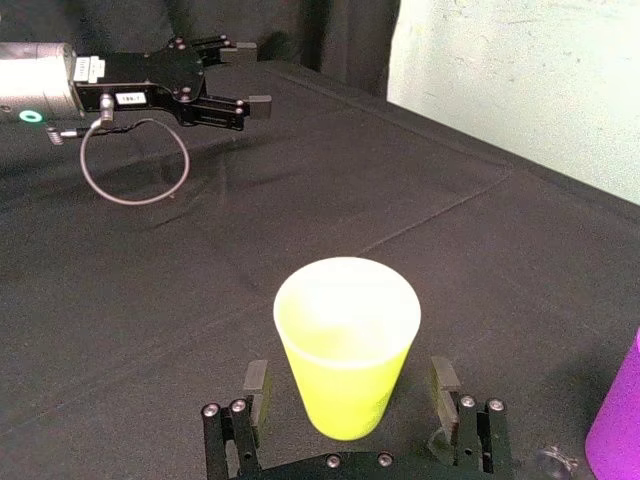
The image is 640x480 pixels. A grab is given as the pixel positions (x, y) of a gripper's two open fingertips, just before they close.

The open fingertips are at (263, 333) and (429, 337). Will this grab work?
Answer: Yes

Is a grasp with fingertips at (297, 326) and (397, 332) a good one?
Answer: No

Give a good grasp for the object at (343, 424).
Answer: [[259, 352], [432, 357]]

